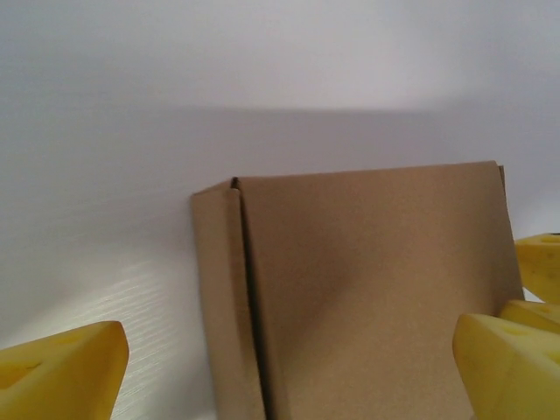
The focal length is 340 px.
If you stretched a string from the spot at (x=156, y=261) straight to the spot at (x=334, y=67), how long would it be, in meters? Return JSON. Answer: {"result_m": 0.130}
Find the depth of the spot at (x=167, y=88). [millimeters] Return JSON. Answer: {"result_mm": 130}
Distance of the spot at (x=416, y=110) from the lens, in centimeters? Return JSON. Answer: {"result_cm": 21.7}
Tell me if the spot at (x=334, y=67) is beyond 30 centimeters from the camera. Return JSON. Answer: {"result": false}
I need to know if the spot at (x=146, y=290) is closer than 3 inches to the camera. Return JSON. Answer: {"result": false}
